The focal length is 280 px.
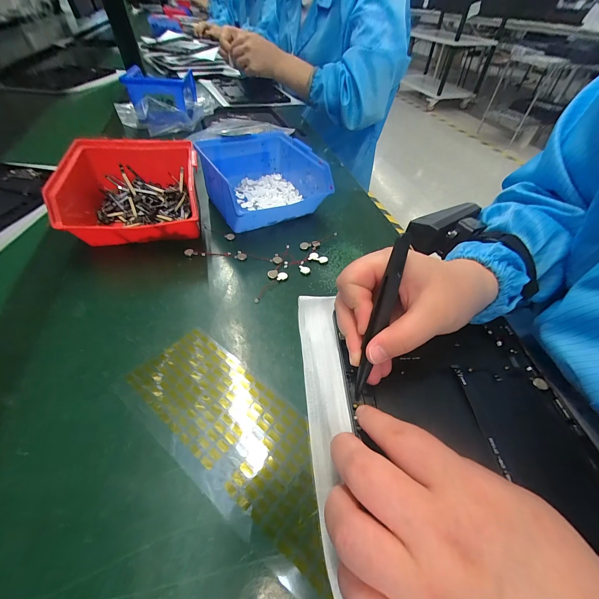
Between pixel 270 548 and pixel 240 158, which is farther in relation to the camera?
pixel 240 158

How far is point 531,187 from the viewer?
0.258m

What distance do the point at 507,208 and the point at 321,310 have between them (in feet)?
0.603

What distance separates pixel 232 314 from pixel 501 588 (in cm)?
21.2

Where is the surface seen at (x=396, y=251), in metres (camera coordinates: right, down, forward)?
(0.062, -0.031, 0.179)

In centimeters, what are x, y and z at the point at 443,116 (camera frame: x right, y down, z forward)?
(112.8, -143.5, 217.3)

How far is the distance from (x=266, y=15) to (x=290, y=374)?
1220mm

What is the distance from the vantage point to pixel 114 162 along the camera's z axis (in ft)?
1.026

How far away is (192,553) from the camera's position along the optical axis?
0.136 m

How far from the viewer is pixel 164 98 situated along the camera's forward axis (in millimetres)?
493

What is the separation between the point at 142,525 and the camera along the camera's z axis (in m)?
0.142

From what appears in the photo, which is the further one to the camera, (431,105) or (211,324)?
(431,105)

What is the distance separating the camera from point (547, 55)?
1.582 meters

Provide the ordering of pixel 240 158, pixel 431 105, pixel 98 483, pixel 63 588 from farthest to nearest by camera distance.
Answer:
1. pixel 431 105
2. pixel 240 158
3. pixel 98 483
4. pixel 63 588

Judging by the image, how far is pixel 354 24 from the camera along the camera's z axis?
0.491m

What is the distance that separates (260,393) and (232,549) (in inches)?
3.20

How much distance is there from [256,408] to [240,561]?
0.076m

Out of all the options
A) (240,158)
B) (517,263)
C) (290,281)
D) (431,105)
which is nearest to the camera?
(517,263)

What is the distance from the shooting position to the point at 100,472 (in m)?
0.155

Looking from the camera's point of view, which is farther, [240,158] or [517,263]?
[240,158]

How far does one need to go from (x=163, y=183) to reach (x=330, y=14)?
1.557 feet

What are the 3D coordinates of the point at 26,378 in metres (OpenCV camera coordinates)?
(-0.181, 0.052, 0.183)

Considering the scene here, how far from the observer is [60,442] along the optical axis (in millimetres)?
162
